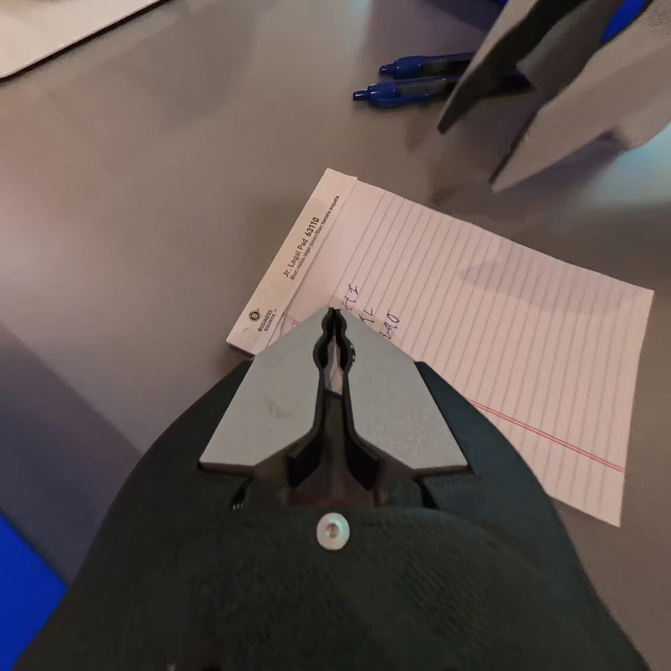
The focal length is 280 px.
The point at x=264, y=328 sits 0.16 m from the camera.
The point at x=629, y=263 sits 0.17 m from the camera.
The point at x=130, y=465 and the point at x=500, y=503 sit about 0.16 m from each other.
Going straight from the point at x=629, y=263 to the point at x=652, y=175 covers 0.08 m.
